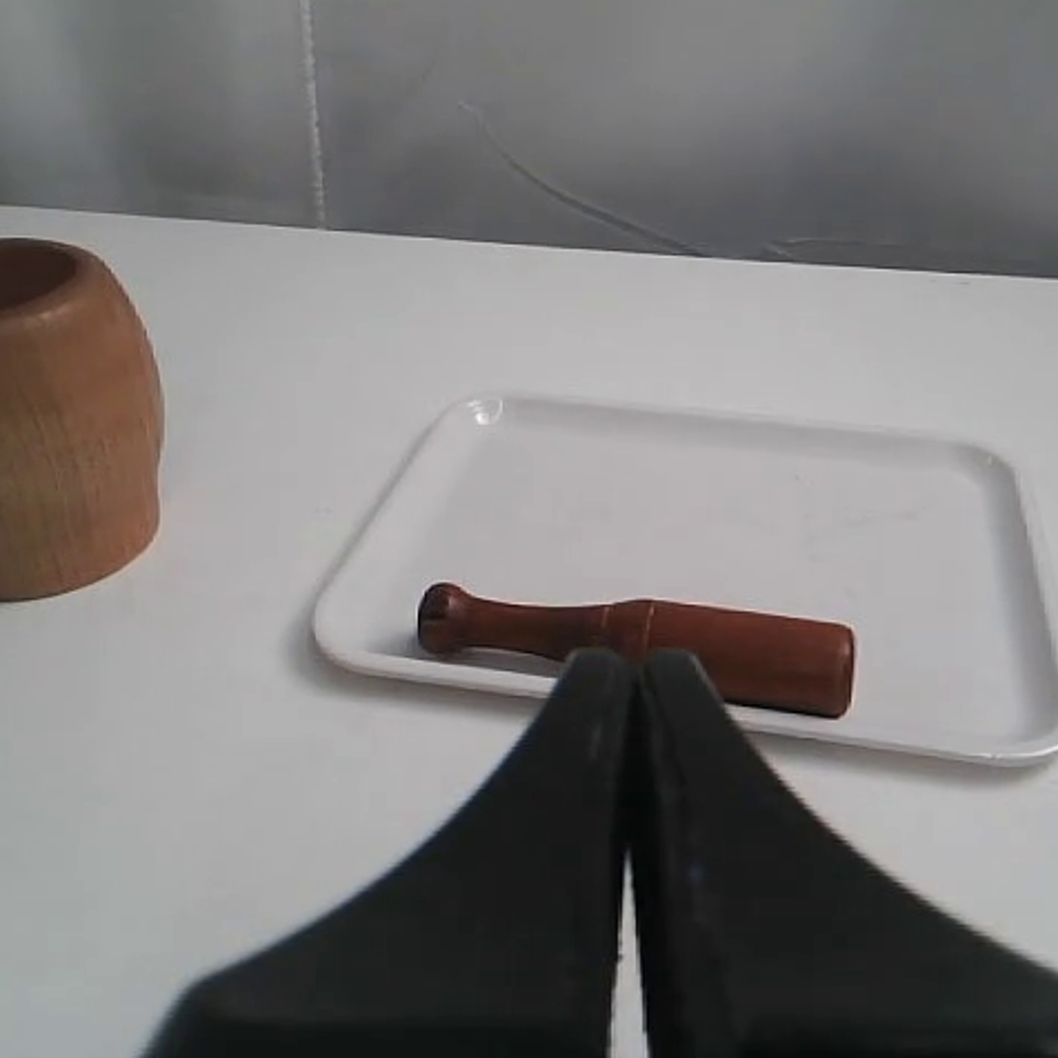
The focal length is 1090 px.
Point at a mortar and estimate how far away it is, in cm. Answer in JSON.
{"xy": [30, 414], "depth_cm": 36.7}
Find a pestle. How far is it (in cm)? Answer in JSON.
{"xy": [685, 632], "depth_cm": 36.2}
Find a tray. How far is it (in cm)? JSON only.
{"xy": [796, 492], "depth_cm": 48.9}
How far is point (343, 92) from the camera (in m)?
0.792
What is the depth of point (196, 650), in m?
0.393
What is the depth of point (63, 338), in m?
0.367
